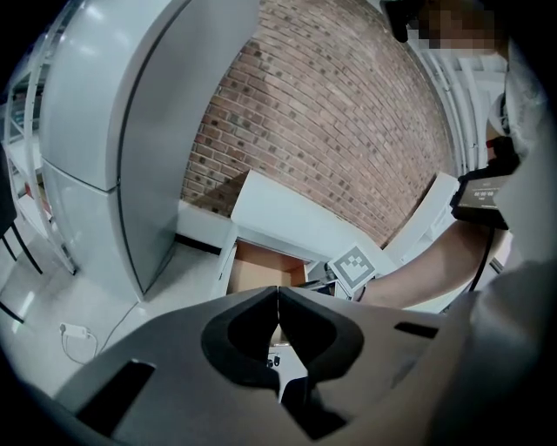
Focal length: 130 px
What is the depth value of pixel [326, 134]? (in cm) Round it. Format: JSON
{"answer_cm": 72}
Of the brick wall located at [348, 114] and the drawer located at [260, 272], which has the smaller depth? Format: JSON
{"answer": "drawer"}
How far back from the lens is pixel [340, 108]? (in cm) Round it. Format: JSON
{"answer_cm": 63}
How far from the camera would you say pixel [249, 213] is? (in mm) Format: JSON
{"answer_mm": 327}
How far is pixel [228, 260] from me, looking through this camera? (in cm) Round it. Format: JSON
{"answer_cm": 38}
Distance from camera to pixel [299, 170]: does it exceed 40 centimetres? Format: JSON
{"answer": true}
